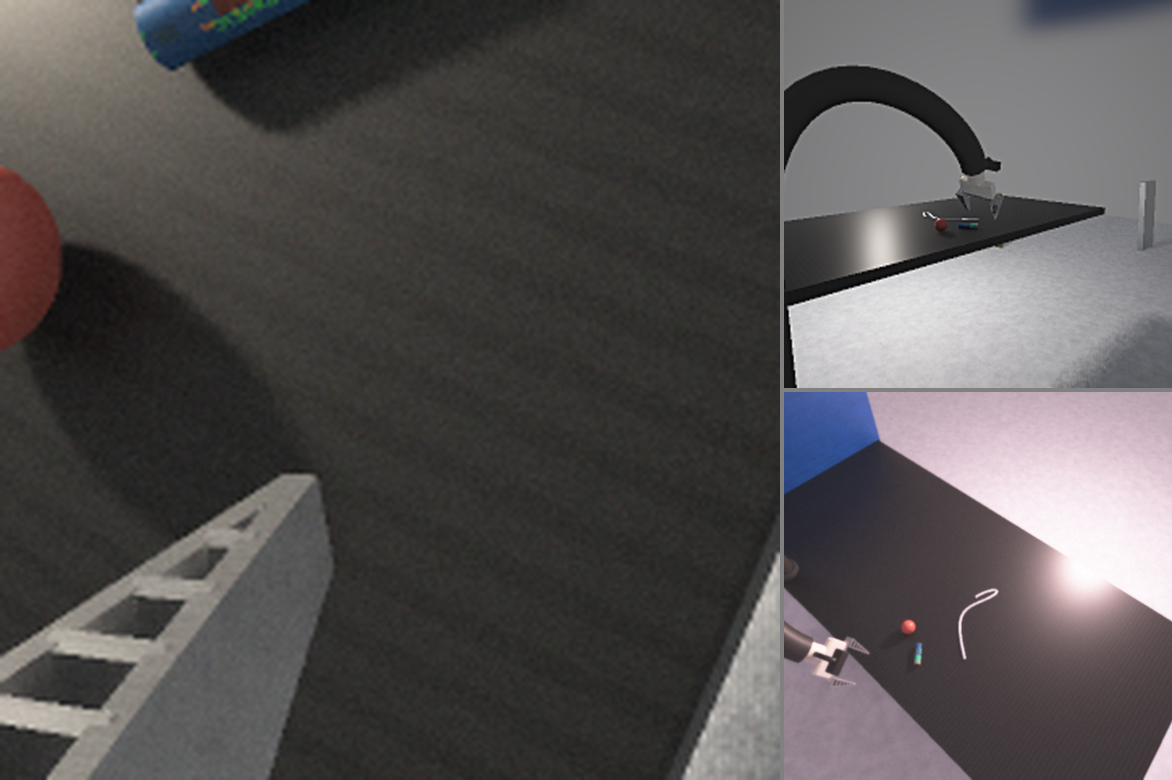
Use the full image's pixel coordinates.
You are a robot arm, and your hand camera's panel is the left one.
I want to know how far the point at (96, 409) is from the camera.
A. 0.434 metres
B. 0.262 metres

B

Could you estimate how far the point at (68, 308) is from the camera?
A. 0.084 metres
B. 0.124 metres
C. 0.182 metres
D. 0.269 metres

D

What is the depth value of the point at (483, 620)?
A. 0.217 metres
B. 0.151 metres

A

